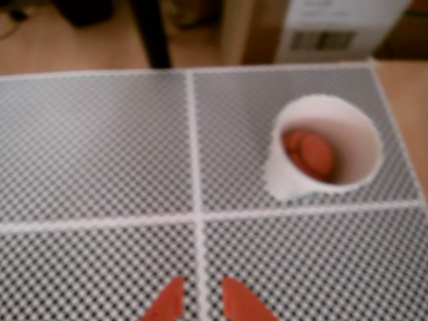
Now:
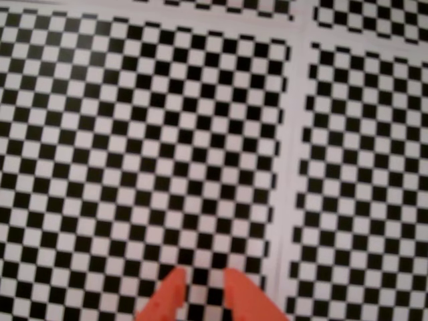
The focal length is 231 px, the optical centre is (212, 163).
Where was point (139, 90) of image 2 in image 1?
[141, 239]
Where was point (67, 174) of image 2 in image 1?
[117, 278]
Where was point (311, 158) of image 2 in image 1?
[208, 252]
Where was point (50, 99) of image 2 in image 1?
[108, 249]
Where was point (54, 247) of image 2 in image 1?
[116, 309]
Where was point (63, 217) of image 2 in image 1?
[118, 295]
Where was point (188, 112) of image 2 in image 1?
[160, 243]
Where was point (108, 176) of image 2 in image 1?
[133, 275]
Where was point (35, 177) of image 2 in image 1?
[105, 282]
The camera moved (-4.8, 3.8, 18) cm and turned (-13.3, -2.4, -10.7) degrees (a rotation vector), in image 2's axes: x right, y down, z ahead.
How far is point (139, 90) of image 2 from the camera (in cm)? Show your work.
Match in image 1: (141, 239)
Lens distortion: small
With the camera's turn undone = (141, 239) rotated by (13.3, 2.4, 10.7) degrees = (147, 170)
Parallax in y = 170 - 90 = 80 px
Pixels from centre = 170 - 163 = 7 px
Depth = (focal length * move down - pixels from centre * move ahead) / parallax = (231 * 3.8 - 7 * 18) / 80 = (877.8 - 126) / 80 = 751.8 / 80 = 9.4 cm
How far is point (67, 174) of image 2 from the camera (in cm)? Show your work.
Match in image 1: (117, 278)
Lens distortion: small
With the camera's turn undone = (117, 278) rotated by (13.3, 2.4, 10.7) degrees = (121, 200)
Parallax in x = 121 - 67 = 54 px
Pixels from centre = 121 - 212 = -91 px
Depth = (focal length * move right - pixels from centre * move ahead) / parallax = (231 * (-4.8) - (-91) * 18) / 54 = (-1108.8 - (-1638)) / 54 = 529.2 / 54 = 9.8 cm
